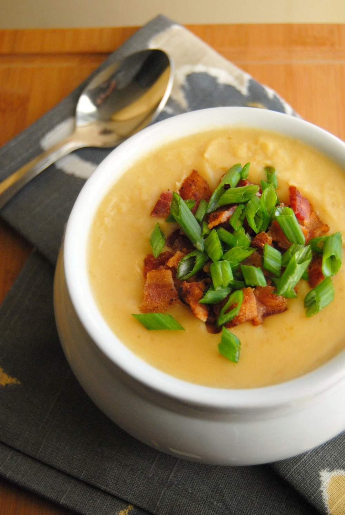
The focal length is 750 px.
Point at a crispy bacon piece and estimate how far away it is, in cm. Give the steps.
Location: (306, 215)
Endpoints: (289, 187), (318, 236)
Size in the image = sqrt((318 - 289)^2 + (236 - 187)^2) = 57 px
Physical size ≈ 2.0 cm
Depth = focal length * physical size / size in the image = 750 * 2.0 / 57 = 26.3 cm
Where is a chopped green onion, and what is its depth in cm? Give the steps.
Location: (186, 221)
Endpoints: (172, 192), (202, 249)
Size in the image = sqrt((202 - 172)^2 + (249 - 192)^2) = 64 px
Physical size ≈ 2.2 cm
Depth = focal length * physical size / size in the image = 750 * 2.2 / 64 = 25.8 cm
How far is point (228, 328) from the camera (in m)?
0.24
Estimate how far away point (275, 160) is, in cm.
27.3
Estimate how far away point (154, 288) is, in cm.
24.7
